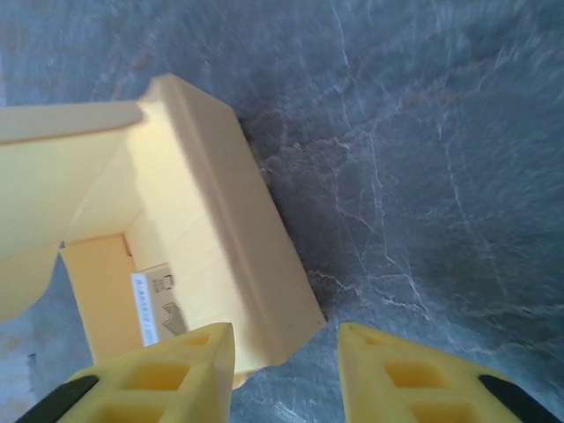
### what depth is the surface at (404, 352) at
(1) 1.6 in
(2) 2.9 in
(2)

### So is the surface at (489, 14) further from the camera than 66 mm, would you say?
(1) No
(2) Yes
(2)

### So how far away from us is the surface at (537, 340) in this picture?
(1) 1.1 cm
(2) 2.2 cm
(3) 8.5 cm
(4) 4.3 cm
(3)

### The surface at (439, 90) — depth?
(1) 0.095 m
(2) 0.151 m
(1)

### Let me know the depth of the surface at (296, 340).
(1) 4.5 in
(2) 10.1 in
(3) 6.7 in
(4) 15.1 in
(1)

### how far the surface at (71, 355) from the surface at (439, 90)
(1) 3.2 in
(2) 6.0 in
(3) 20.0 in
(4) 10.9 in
(3)

